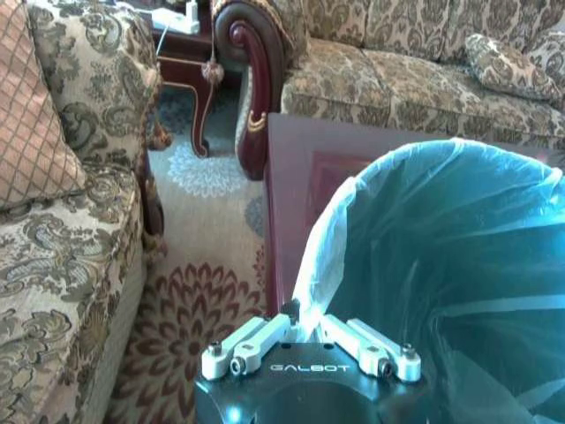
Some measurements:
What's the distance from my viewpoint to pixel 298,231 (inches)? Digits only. 24.1
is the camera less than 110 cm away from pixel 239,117 no
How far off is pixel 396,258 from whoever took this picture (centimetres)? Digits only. 25.3
